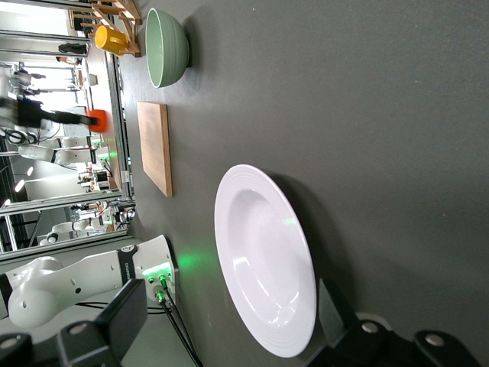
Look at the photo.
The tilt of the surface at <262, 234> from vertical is 87 degrees.
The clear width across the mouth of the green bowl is 12.6 centimetres.
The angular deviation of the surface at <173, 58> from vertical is 16 degrees.
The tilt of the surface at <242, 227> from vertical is 63 degrees.
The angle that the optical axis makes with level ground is 27 degrees.
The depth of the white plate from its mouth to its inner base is 2.9 centimetres.
